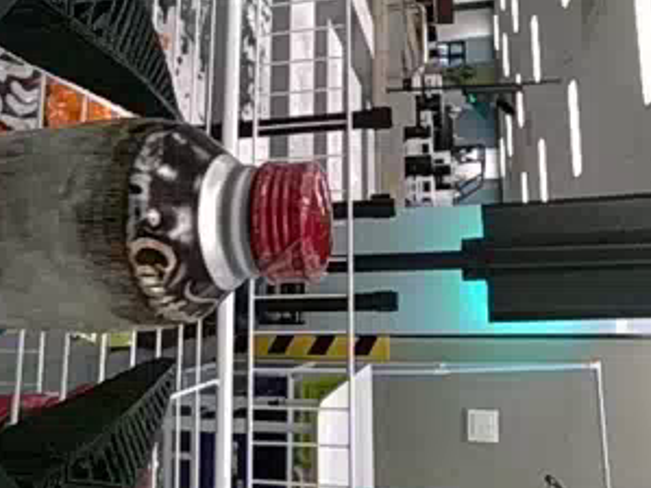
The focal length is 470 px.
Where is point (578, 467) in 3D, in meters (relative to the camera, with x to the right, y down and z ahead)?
(0.954, 0.845, 1.704)

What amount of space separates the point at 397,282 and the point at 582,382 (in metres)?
0.824

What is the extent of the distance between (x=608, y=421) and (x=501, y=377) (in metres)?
0.420

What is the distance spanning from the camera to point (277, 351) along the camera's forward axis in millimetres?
2101

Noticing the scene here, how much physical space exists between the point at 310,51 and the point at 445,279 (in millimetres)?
2447

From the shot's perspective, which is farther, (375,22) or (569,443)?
(375,22)

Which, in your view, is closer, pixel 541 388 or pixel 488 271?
pixel 488 271

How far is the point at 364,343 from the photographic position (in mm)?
2019

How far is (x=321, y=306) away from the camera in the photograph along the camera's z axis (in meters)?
1.572

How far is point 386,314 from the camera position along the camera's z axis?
79.54 inches

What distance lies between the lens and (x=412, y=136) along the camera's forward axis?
8874 millimetres

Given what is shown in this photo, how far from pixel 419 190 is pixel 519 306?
788.8 cm

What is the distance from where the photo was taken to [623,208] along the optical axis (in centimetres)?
119.2

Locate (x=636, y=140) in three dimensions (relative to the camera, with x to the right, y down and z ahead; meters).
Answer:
(2.698, -0.899, 3.847)

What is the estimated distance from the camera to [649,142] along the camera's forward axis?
141.53 inches

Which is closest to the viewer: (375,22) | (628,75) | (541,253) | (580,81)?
(541,253)

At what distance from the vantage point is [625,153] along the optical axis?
4.103 m

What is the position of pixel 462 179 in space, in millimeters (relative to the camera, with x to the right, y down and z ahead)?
(2667, -1248, 8951)

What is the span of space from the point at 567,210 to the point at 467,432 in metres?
1.047

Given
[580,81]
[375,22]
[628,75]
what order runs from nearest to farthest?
[628,75] → [580,81] → [375,22]

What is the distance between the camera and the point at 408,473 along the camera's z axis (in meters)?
1.889

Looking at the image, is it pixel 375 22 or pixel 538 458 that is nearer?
pixel 538 458

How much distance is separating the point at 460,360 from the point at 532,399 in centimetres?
31.0
